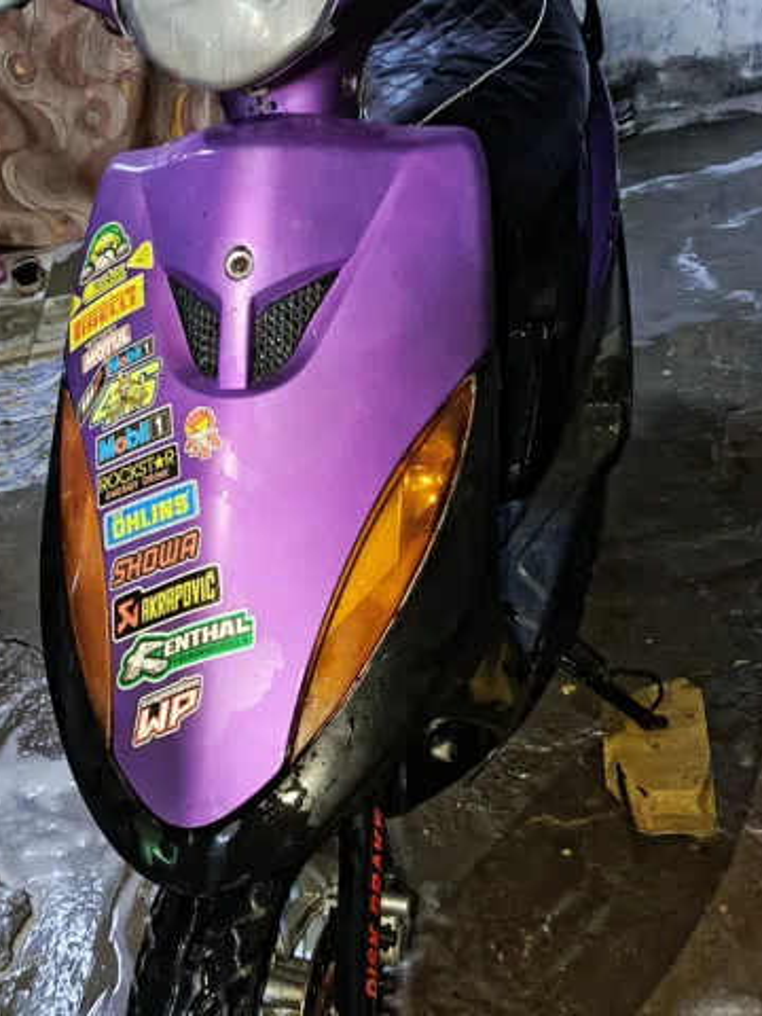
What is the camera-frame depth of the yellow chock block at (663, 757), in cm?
146.4
